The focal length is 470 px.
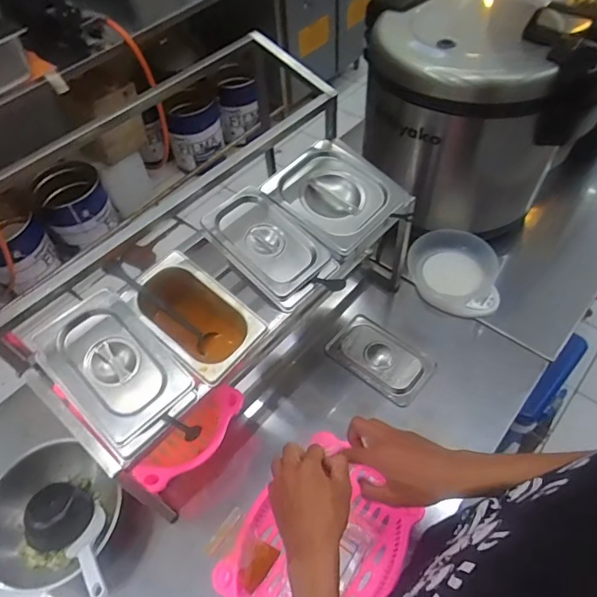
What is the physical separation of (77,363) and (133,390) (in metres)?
0.079

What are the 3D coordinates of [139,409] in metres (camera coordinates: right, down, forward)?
(-0.186, 0.129, 0.551)

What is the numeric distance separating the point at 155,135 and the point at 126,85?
516 millimetres

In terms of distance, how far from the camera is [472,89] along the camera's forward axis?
0.722m

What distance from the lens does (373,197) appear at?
0.723 metres

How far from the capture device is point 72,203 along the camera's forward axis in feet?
6.321

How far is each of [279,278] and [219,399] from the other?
0.690ft

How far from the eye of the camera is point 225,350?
2.122 ft

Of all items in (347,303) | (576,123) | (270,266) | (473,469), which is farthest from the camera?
(347,303)

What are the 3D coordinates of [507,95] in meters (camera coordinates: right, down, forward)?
(0.314, -0.306, 0.715)

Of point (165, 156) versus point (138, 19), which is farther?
point (165, 156)

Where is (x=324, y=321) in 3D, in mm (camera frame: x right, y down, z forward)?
(52, 46, 945)

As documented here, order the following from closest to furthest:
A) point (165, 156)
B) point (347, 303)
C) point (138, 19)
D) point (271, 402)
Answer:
point (347, 303)
point (271, 402)
point (138, 19)
point (165, 156)

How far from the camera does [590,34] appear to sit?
27.66 inches

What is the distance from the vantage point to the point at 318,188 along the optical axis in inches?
29.22

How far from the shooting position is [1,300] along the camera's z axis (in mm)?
2026

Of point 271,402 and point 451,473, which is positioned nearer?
point 451,473

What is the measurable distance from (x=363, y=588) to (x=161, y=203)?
1809mm

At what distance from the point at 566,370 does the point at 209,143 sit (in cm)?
193.5

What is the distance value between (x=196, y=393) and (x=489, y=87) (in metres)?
0.614

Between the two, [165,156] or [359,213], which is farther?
[165,156]

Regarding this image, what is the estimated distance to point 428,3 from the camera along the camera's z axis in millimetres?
872

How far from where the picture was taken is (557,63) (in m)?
0.692
